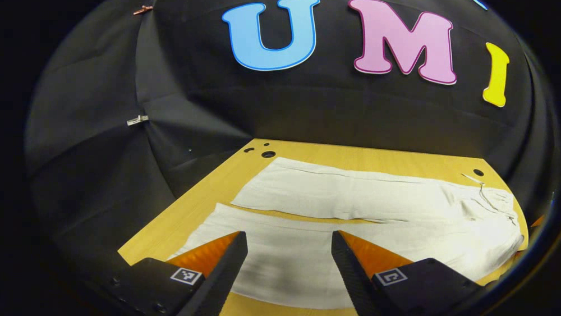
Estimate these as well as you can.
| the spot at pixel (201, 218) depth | 38.6 cm |
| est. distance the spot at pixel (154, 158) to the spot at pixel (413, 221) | 100.1 cm |
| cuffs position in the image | (224, 212) |
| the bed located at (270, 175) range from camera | Bed not found |
